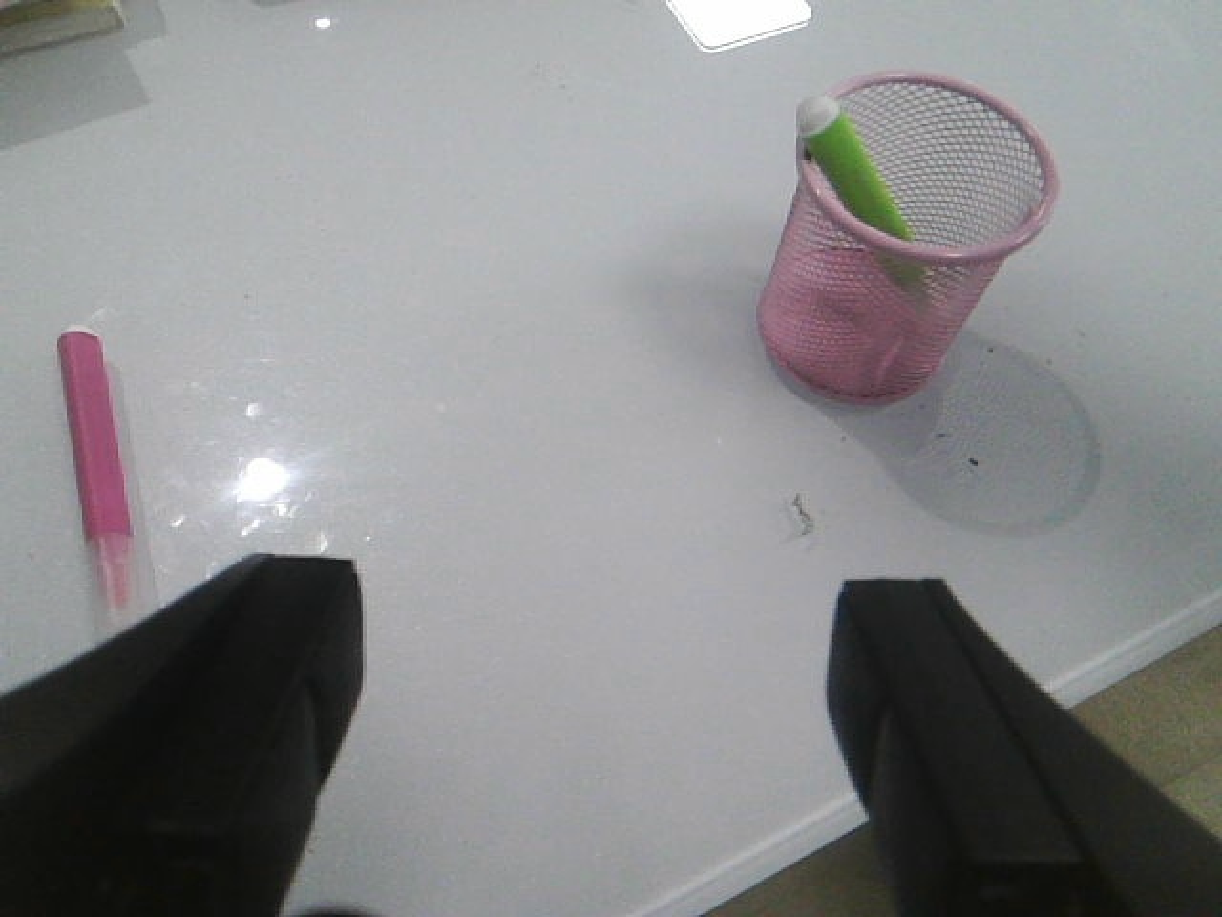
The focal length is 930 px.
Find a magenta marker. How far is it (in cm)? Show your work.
Position in the image: (86, 386)
Opposite edges: (76, 479), (122, 472)
Size in the image = √((122 − 76)² + (479 − 472)²) = 47 px
Actual size ≈ 1.7 cm
Depth = focal length × actual size ÷ size in the image = 930 × 1.7 ÷ 47 = 33.6 cm
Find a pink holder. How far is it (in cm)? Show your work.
Position in the image: (863, 306)
Opposite edges: (783, 366), (985, 95)
Size in the image = √((985 − 783)² + (366 − 95)²) = 338 px
Actual size ≈ 12.3 cm
Depth = focal length × actual size ÷ size in the image = 930 × 12.3 ÷ 338 = 33.8 cm
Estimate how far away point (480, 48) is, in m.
0.488
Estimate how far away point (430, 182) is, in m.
0.441
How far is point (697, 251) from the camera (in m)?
0.426
